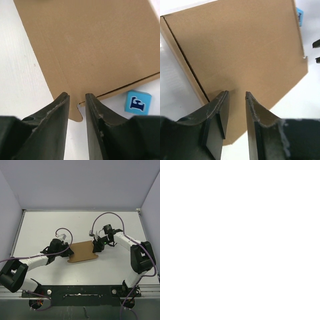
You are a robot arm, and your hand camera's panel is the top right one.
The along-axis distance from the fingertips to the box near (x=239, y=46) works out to 0.055 m.
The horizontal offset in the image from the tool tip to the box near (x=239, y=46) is 0.002 m to the right.
